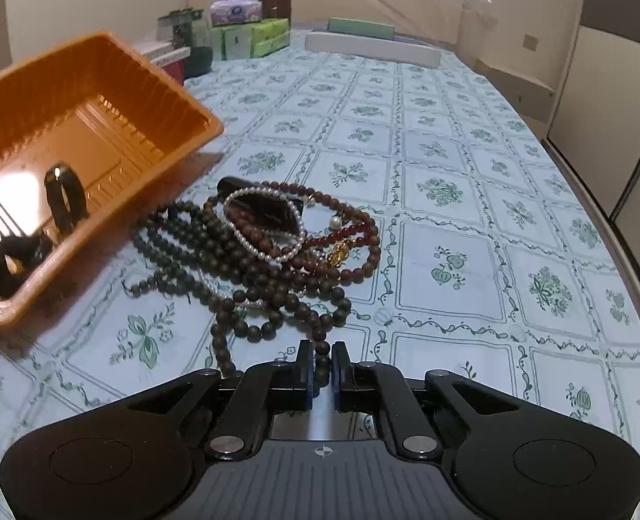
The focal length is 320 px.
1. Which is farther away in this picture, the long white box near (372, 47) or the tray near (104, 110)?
long white box
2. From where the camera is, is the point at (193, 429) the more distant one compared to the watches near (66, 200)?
no
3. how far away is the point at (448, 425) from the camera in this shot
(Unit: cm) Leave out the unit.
6.7
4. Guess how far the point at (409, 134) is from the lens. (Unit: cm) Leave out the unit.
39.3
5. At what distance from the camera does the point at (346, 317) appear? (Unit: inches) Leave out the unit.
7.5
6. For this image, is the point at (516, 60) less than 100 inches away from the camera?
yes
